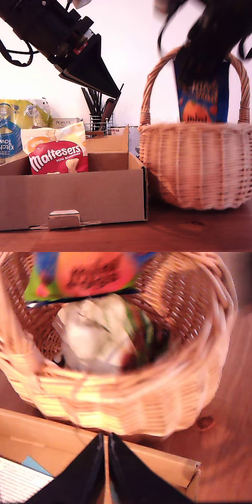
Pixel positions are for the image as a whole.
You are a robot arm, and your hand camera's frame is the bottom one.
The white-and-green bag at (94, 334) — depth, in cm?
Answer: The camera is 23.5 centimetres from the white-and-green bag at (94, 334).
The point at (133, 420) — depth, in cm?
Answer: Somewhere near 22.1 centimetres.
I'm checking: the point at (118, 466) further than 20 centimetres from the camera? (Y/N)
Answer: N
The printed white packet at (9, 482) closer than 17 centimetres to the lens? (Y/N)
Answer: N
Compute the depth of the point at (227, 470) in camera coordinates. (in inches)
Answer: The camera is 11.2 inches from the point at (227, 470).
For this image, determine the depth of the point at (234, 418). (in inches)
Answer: Depth: 12.2 inches.
